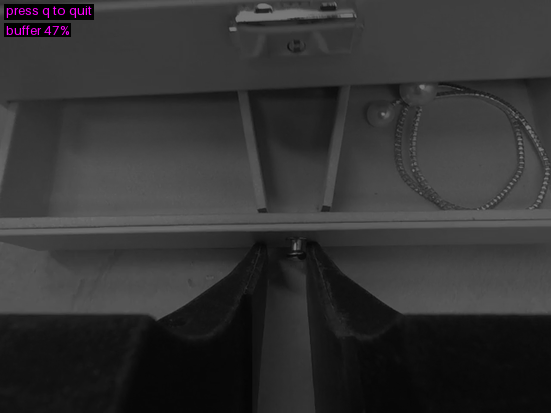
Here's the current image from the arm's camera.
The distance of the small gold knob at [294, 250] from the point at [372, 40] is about 7.6 cm.
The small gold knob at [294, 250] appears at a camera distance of 13.9 cm.
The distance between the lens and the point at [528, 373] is 3.0 cm.
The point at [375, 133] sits 16.0 cm from the camera.
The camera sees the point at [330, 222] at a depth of 13.1 cm.
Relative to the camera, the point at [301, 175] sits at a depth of 15.8 cm.
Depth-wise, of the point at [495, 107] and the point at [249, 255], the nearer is the point at [249, 255].
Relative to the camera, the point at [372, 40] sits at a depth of 11.4 cm.
